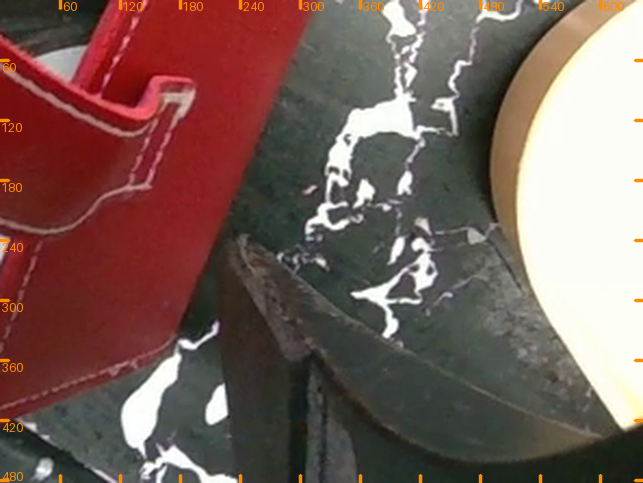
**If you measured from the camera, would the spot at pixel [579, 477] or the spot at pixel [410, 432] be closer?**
spot at pixel [579, 477]

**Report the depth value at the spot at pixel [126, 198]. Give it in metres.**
0.132

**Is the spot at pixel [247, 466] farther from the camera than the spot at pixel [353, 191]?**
no

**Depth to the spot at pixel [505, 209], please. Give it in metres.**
0.178

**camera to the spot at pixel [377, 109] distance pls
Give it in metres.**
0.203

